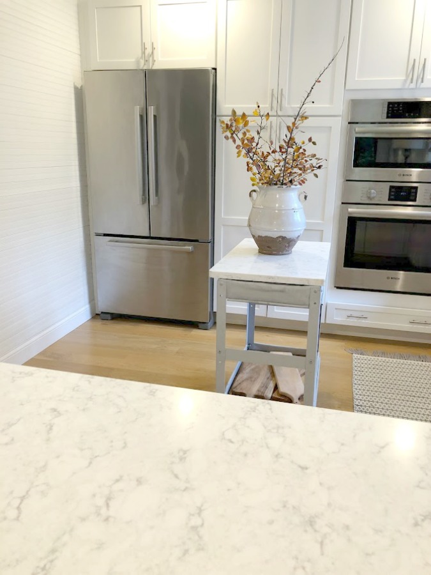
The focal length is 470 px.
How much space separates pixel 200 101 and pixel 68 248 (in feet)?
4.39

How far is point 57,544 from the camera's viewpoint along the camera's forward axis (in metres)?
0.46

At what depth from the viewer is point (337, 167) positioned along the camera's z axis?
3.03 meters

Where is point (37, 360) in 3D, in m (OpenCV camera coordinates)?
(-1.11, 0.45, 2.94)

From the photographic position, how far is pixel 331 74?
9.50 ft

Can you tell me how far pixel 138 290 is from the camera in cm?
351

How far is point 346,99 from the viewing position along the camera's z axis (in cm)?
292

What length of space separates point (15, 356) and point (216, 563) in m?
2.66

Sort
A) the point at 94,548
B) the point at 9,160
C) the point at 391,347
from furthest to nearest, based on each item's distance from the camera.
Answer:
the point at 391,347, the point at 9,160, the point at 94,548

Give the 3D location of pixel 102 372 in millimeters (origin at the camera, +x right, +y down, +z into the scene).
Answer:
(-658, 496, 2756)

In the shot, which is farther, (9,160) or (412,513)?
(9,160)

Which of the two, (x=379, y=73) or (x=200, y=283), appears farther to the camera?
(x=200, y=283)

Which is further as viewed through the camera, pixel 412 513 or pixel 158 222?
pixel 158 222

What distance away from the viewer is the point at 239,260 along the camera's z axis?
2072 mm

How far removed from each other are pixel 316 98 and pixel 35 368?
2.68 metres

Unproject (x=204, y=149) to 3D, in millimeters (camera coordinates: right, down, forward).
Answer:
(-76, -909, 3113)

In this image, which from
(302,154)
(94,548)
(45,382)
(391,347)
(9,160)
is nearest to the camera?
(94,548)

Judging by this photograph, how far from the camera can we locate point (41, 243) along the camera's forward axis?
2982mm

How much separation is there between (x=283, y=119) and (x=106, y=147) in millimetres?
1213

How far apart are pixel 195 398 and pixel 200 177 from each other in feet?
8.52

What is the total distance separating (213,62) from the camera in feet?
10.0

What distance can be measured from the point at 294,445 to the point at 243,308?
2.79 m

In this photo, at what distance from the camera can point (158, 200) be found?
3.26 metres
